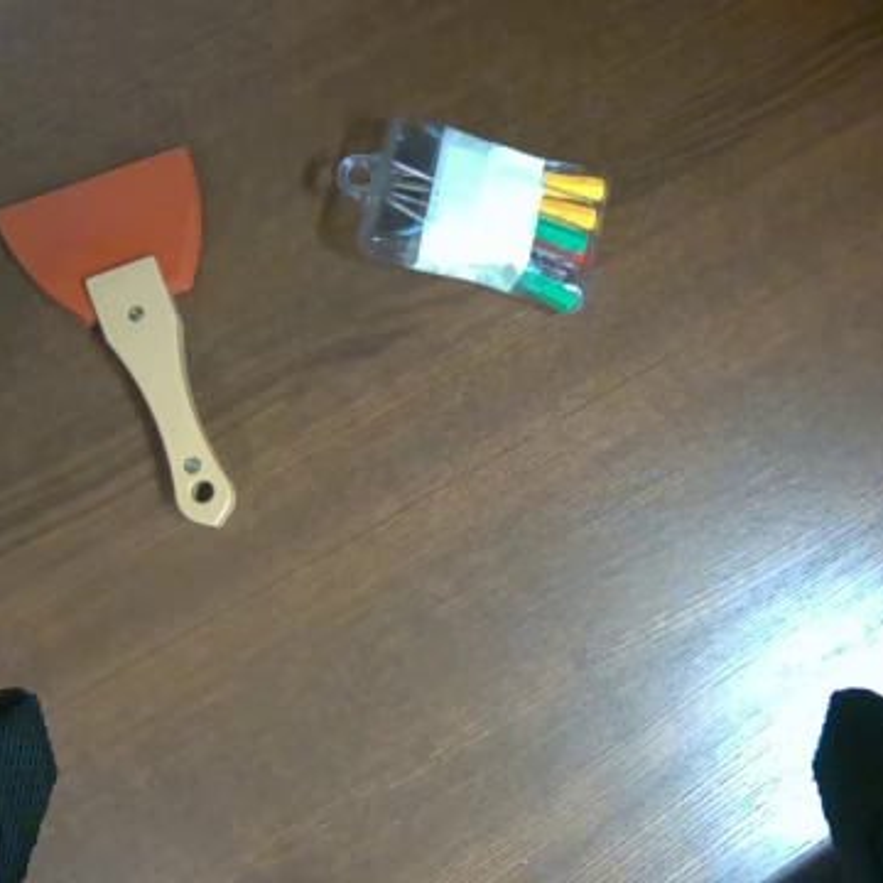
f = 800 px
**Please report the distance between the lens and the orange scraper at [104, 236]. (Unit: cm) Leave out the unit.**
38.5

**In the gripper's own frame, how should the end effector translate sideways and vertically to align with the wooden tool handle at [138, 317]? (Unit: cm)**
13.5 left, 3.1 down

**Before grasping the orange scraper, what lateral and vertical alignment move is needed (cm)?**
15.7 left, 0.1 up

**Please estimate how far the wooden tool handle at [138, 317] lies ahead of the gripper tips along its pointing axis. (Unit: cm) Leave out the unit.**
28.9

